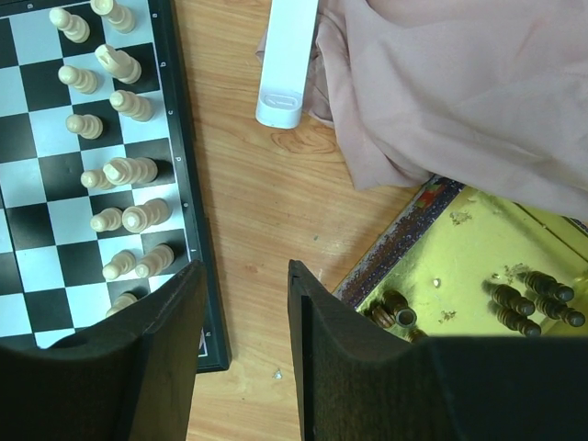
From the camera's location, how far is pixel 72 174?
0.863 ft

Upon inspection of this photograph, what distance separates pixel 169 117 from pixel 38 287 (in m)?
0.16

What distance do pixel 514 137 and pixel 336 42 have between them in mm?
121

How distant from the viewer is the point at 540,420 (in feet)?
0.10

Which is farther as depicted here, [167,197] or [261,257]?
[261,257]

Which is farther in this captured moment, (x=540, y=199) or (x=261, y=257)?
(x=261, y=257)

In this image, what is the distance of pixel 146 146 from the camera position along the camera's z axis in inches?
10.33

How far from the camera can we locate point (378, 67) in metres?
0.22

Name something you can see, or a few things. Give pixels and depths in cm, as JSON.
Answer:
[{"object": "pink cloth", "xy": [501, 92], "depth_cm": 17.7}, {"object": "gold tray", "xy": [474, 249], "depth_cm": 29.5}]

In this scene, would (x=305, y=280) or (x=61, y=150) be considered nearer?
(x=305, y=280)

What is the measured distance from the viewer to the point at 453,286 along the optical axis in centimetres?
29.8

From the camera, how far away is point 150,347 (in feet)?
0.23

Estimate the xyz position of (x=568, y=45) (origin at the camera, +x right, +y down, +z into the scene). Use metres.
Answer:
(0.117, -0.075, 0.178)

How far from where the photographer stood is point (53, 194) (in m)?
0.26

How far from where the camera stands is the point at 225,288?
0.29 m

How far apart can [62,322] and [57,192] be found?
0.10 metres

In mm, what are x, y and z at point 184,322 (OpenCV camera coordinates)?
(-29, 27, 103)

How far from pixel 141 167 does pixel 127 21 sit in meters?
0.10
